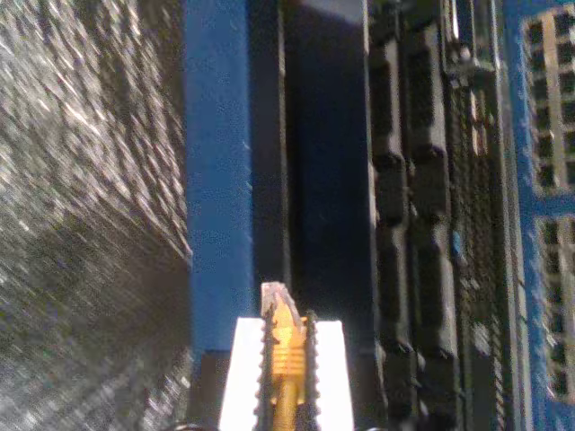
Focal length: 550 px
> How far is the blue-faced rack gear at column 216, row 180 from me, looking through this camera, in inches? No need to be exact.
Looks like 17 inches.
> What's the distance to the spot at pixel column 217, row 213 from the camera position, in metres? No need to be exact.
Close to 0.42 metres.
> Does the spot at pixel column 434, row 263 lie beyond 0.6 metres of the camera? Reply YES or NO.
NO
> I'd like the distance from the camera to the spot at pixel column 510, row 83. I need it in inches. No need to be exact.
Somewhere near 11 inches.
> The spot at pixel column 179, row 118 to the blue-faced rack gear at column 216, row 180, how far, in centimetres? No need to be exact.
7 centimetres or so.
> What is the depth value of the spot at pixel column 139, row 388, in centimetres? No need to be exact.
I'd estimate 34 centimetres.
